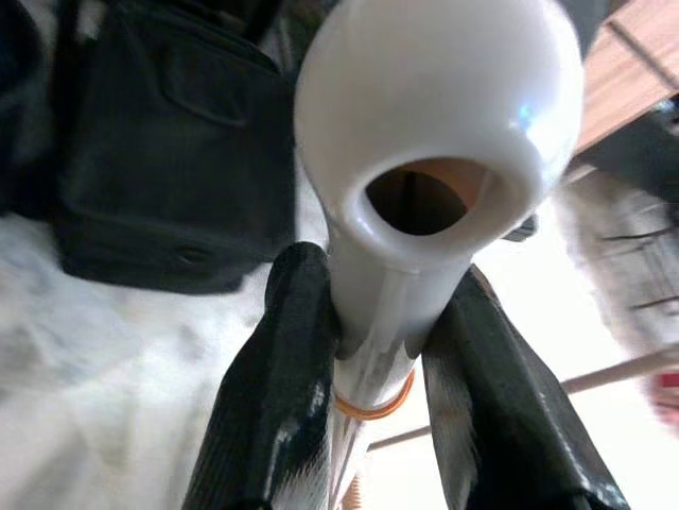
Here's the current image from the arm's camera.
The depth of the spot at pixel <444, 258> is 0.06 m.
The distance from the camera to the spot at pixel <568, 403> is 0.06 m.
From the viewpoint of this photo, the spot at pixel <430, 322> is 0.08 m away.
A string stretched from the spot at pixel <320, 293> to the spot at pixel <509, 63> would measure 0.04 m.
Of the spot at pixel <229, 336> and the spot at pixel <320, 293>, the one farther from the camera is the spot at pixel <229, 336>.
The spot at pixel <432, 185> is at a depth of 0.06 m.
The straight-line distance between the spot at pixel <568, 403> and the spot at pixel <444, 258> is 0.03 m.
